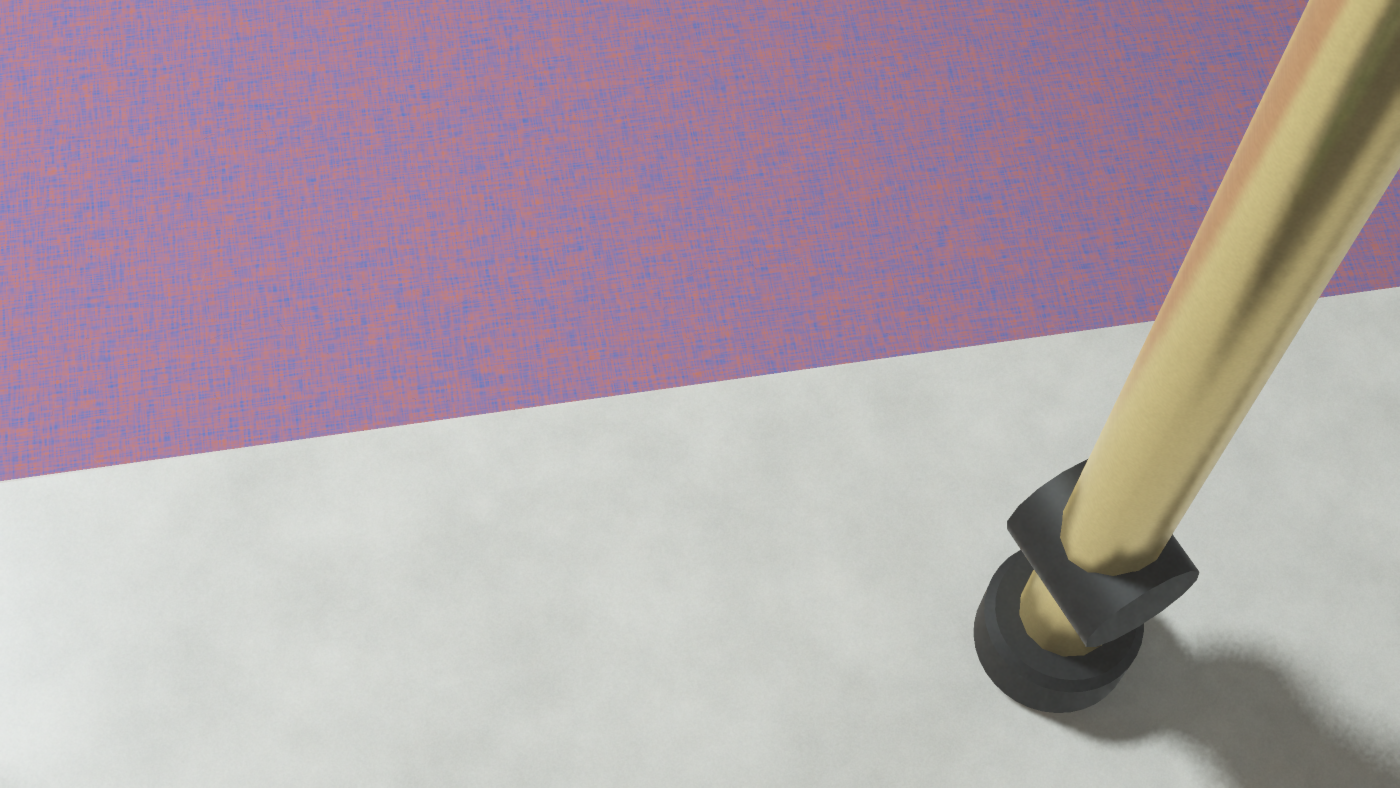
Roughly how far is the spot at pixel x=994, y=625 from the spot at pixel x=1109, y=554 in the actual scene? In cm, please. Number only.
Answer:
11.0
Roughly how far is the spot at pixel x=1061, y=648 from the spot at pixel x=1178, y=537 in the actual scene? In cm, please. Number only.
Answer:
10.7
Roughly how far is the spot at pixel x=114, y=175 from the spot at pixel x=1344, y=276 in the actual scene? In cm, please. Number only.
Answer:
107.6
